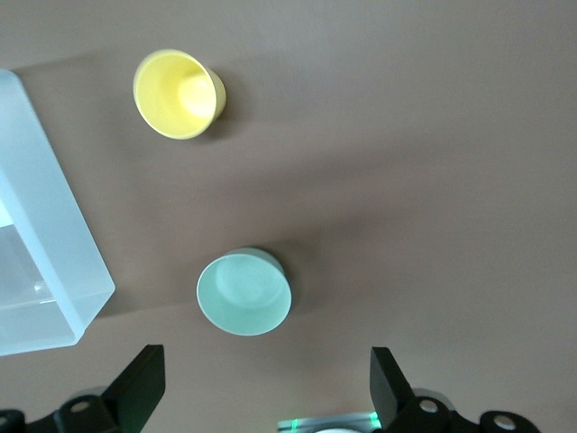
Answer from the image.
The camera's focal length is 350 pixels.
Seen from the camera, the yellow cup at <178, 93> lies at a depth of 36.9 centimetres.
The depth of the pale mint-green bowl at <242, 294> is 48.7 centimetres.
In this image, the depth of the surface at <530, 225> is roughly 42.3 centimetres.
